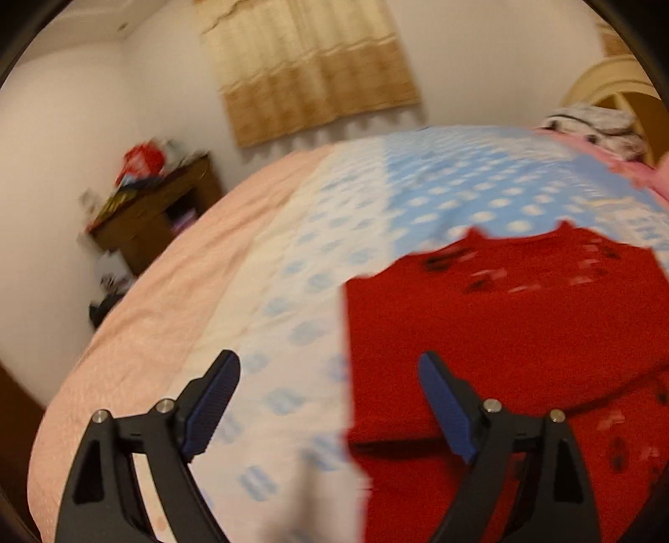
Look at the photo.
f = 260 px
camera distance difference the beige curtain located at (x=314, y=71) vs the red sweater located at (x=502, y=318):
118 centimetres
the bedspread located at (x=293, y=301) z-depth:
28 centimetres
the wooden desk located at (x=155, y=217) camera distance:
139 centimetres
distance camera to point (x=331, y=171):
66 centimetres
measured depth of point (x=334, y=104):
155 centimetres
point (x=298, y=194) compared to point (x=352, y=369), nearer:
point (x=352, y=369)
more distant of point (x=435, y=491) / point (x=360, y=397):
point (x=360, y=397)
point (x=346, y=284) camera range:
27 centimetres
